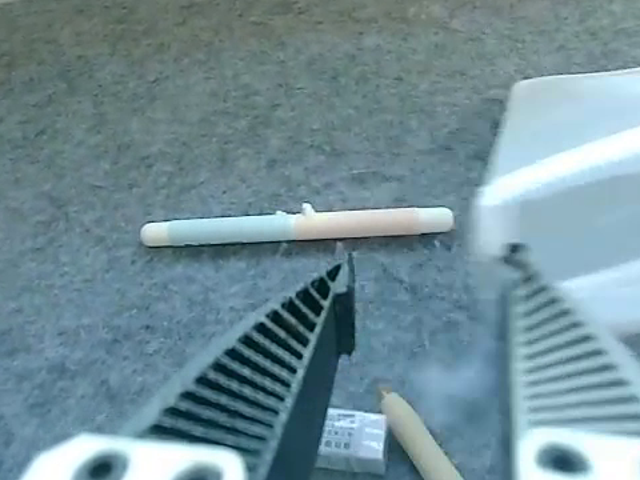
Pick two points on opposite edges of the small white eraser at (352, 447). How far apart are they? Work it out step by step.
Physical size: about 1.9 cm
Edge pixels: (350, 471), (356, 411)
Size in the image = sqrt((356 - 350)^2 + (471 - 411)^2) = 60 px
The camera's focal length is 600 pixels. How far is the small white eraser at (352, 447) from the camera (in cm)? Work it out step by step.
Distance from the camera = focal length * physical size / size in the image = 600 * 1.9 / 60 = 19.0 cm
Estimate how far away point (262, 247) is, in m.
0.28
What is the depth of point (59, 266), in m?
0.27
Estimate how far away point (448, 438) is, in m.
0.21
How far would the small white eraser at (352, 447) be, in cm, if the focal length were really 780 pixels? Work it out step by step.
Distance from the camera = focal length * physical size / size in the image = 780 * 1.9 / 60 = 24.7 cm
